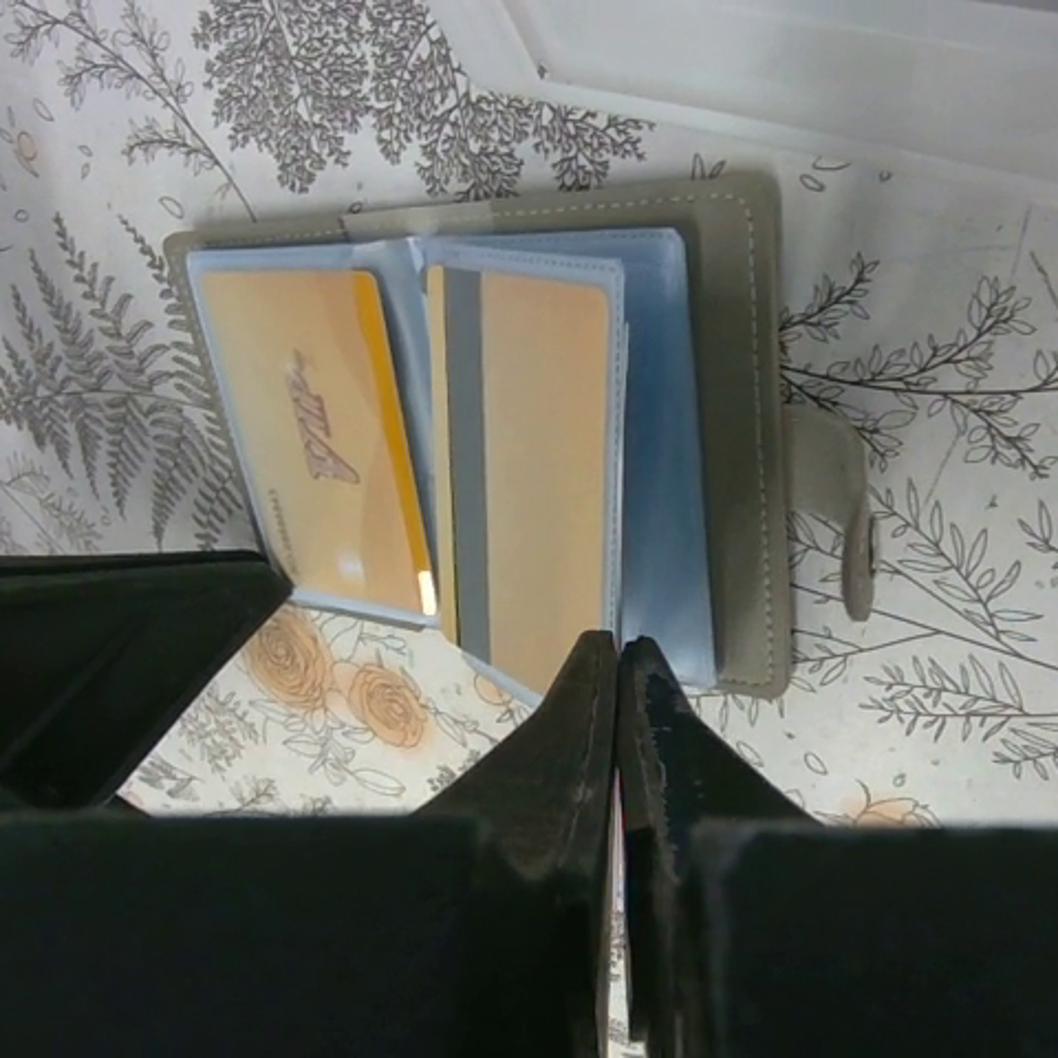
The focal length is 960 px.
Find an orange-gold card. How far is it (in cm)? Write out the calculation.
Pixel: (296, 320)
Endpoints: (283, 271), (347, 607)
Size in pixels = √((347 - 283)² + (607 - 271)²) = 342 px
Real size ≈ 8.6 cm
Distance from the camera = focal length · real size / size in pixels = 960 · 8.6 / 342 = 24.1 cm
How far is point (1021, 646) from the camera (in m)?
0.178
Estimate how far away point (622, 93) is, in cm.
14.3
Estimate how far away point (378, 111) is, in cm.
20.4
